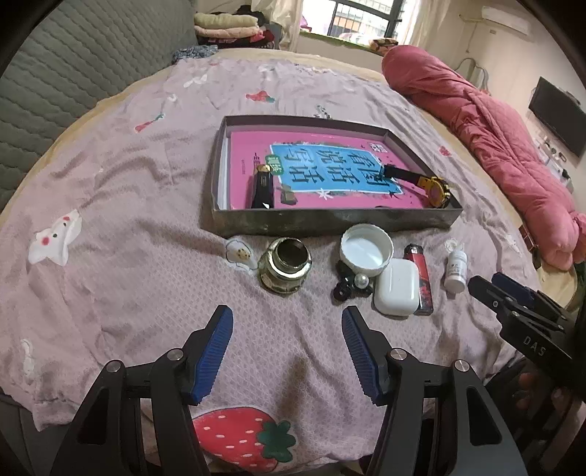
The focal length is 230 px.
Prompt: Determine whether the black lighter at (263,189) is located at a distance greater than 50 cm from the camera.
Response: nope

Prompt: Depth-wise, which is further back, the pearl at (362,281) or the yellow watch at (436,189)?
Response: the yellow watch

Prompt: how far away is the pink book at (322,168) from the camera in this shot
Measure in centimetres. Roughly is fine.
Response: 28 cm

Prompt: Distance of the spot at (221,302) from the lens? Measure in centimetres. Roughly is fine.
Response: 16 cm

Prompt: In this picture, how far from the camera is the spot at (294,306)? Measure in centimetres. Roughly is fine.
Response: 17 cm

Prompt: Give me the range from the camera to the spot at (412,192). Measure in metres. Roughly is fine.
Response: 0.28 m

